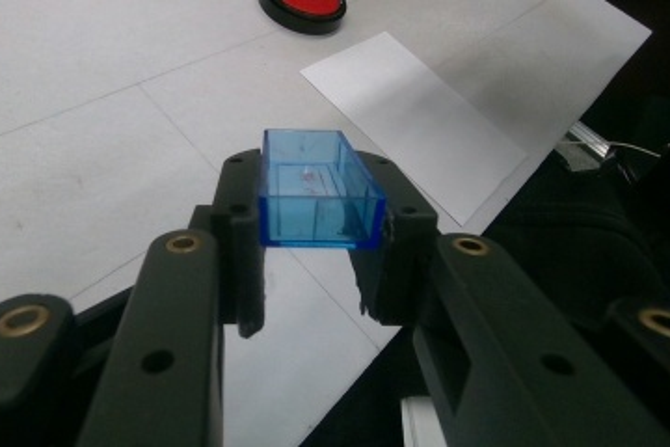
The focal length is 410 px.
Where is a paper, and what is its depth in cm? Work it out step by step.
Location: (449, 148)
Edges: (344, 50), (493, 189)
Size in pixels = sqrt((493 - 344)^2 + (189 - 50)^2) = 204 px
Actual size: about 14.7 cm
Depth = focal length * actual size / size in pixels = 410 * 14.7 / 204 = 29.5 cm
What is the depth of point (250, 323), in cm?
9.1
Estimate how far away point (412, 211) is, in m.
0.087
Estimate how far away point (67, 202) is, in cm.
19.0
